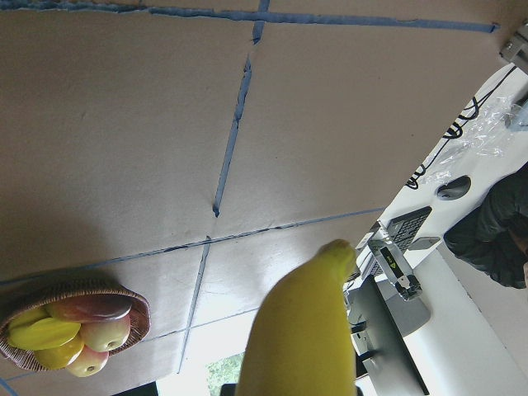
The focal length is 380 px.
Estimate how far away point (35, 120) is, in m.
0.36
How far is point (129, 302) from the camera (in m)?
0.63
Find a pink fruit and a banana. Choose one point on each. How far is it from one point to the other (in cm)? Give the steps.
Pink fruit: pixel (88, 308), depth: about 56.8 cm
Banana: pixel (305, 296), depth: about 20.2 cm
Offset in the image plane: about 30.3 cm
Depth offset = 56.8 - 20.2 = 36.6 cm
Straight-line distance = sqrt(offset in the image plane^2 + depth offset^2) = sqrt(30.3^2 + 36.6^2) = 47.5 cm
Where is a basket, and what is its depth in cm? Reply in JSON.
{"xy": [52, 293], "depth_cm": 54.9}
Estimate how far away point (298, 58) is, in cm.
42.0
